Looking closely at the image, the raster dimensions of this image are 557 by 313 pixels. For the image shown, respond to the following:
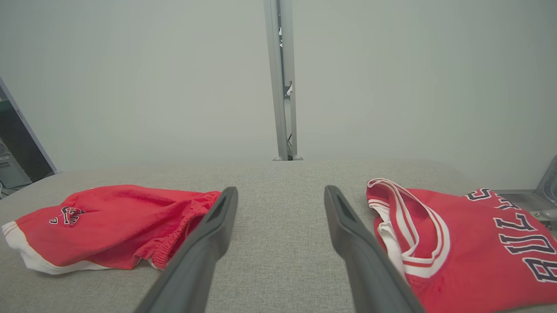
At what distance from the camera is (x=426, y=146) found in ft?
2.42

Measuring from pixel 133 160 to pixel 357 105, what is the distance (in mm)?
871

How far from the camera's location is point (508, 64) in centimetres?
58.8

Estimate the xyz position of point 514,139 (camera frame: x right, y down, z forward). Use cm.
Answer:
(80.5, -11.1, 69.0)

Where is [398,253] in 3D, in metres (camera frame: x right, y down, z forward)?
(0.129, 0.087, 0.226)

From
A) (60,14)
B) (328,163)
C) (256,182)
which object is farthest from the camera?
(60,14)

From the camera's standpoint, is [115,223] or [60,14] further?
[60,14]

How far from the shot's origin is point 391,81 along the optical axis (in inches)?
25.70

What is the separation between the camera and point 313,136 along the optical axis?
30.28 inches

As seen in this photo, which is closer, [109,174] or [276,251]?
[276,251]

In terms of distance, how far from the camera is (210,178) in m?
0.44

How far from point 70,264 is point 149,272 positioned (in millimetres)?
98

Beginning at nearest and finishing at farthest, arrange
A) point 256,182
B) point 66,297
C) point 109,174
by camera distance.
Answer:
point 66,297 → point 256,182 → point 109,174

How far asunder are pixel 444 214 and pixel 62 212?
1.692 ft

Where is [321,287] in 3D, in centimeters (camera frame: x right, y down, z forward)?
(4.6, 12.1, 22.3)

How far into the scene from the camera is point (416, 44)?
59.9 centimetres

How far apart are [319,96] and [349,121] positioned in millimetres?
135

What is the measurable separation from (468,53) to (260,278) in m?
0.81

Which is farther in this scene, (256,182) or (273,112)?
(273,112)

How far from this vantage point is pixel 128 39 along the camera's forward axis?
654mm

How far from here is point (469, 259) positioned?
21.1cm

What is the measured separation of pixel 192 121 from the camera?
2.511 feet

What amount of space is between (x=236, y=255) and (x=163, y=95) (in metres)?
0.68
